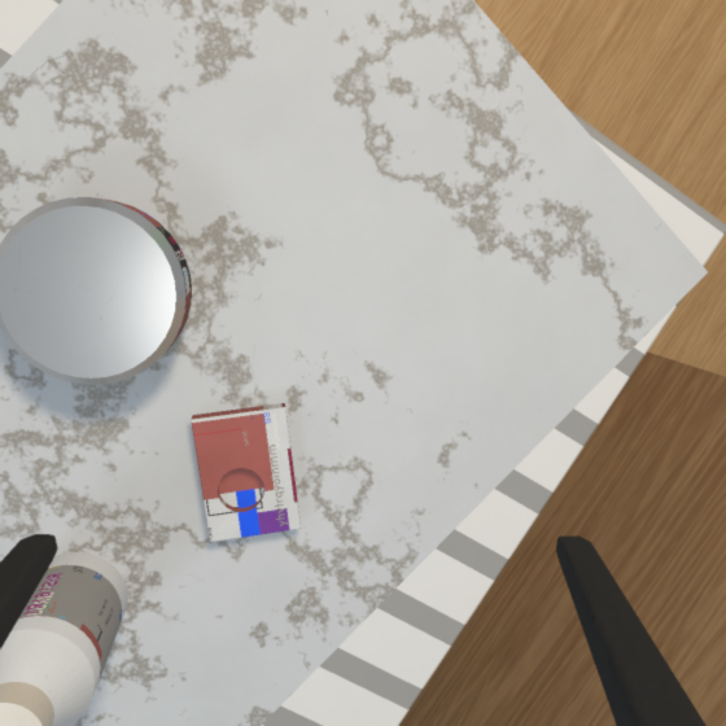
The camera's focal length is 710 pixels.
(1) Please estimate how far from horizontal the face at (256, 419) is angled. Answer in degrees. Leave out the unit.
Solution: 1
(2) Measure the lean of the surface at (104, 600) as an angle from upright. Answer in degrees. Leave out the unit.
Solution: 0
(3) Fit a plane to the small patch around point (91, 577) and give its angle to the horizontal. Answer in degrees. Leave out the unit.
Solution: 90
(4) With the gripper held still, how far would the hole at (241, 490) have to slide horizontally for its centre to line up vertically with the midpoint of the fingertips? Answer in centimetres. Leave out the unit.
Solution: 8.7
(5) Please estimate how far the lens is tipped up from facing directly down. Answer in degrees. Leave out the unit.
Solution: 13
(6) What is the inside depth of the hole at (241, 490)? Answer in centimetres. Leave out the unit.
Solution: 0.6
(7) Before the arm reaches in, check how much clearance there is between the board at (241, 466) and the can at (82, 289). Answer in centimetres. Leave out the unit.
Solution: 3.5
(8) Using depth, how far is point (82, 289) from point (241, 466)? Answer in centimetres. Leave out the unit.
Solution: 11.7
